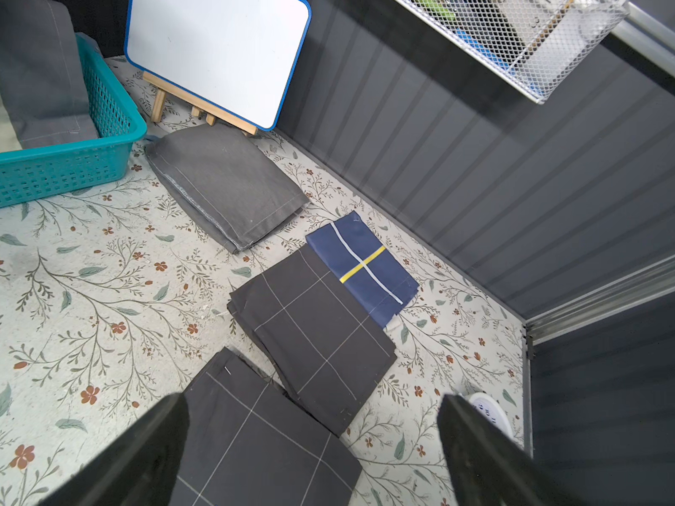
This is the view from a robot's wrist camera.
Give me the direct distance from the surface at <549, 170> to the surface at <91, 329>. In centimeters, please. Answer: 76.7
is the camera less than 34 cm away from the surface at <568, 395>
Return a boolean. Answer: False
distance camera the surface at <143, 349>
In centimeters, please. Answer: 34.3
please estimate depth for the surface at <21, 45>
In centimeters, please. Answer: 34.8
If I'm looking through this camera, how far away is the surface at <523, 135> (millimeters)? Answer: 542
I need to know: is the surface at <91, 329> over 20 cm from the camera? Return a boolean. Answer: True
